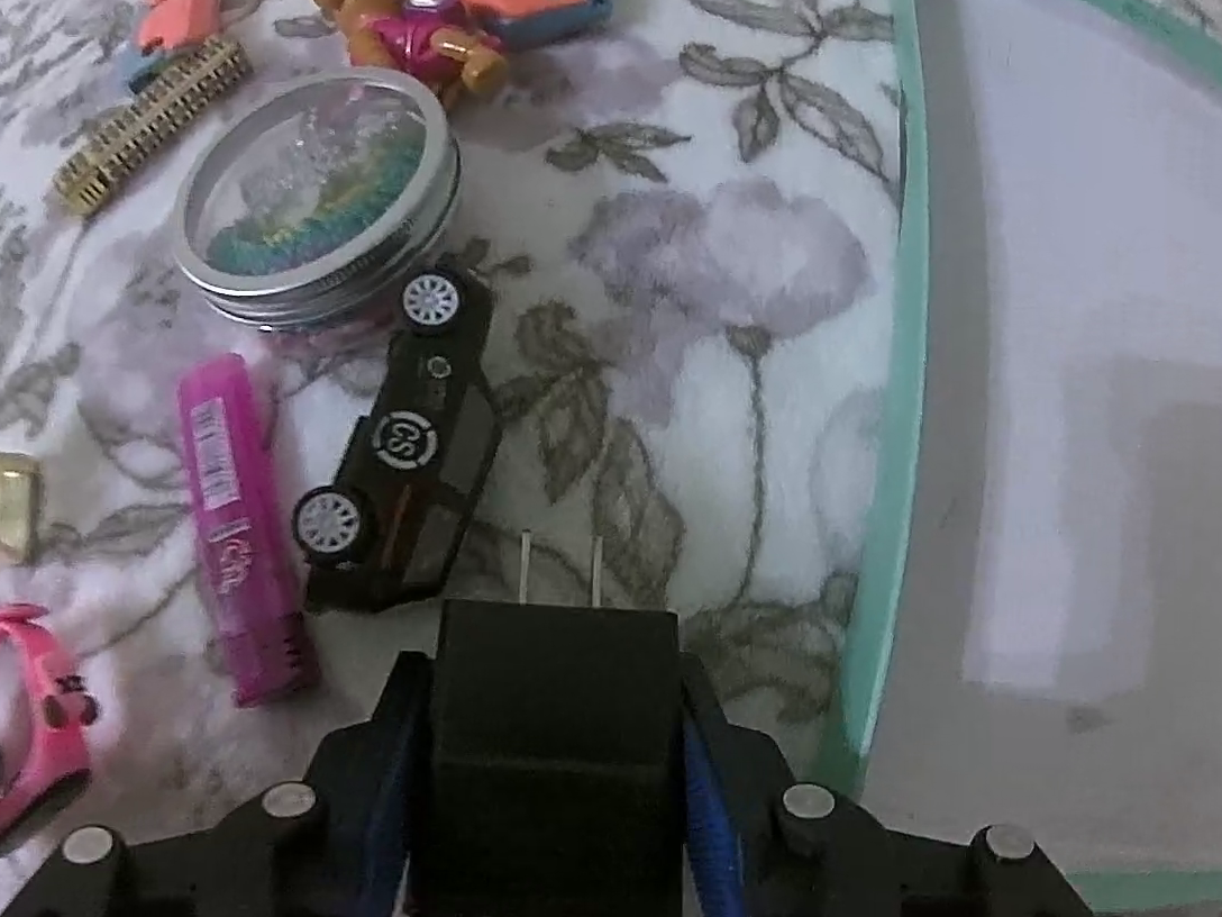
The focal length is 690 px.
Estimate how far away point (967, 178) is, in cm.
14.6
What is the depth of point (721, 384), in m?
0.14
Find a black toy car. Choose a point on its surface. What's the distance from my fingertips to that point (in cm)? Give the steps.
Where the fingertips would meet: at (544, 679), depth ≈ 12.9 cm
Black toy car: at (380, 537), depth ≈ 11.2 cm
Forward = object depth − fingertip depth = 11.2 − 12.9 = -1.7 cm
Right of the fingertips ≈ -2.7 cm
Down from the fingertips ≈ -2.8 cm
Straight-line distance = √(forward² + right² + down²) = √((-1.7)² + (-2.7)² + (-2.8)²) = 4.2 cm
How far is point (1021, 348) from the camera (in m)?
0.13
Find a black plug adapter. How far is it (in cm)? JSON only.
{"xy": [548, 820], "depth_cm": 9.3}
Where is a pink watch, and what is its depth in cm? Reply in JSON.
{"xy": [55, 770], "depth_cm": 11.3}
